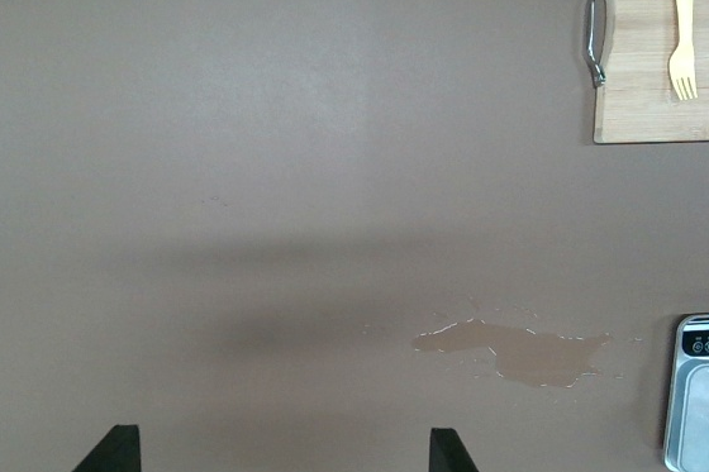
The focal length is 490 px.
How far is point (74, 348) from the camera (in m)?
0.558
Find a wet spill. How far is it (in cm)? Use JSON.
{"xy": [532, 358], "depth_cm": 58.4}
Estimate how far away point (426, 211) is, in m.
0.543
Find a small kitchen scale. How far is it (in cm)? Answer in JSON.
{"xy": [691, 424], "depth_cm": 57.3}
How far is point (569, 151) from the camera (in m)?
0.535
